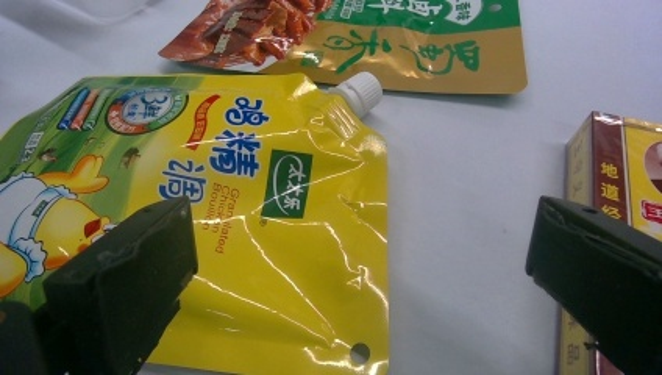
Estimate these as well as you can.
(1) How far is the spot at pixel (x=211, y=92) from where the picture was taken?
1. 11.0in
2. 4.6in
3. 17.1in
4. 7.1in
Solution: 4
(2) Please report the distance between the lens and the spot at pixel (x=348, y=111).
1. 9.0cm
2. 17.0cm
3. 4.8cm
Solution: 2
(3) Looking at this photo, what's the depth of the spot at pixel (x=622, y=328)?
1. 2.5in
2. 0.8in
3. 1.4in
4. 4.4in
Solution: 1
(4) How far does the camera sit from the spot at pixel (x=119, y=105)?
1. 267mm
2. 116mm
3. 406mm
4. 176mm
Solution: 4
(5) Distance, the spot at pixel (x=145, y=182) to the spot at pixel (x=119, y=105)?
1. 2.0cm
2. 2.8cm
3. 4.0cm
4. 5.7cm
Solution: 4
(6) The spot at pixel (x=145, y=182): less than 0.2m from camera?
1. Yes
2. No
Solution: 1
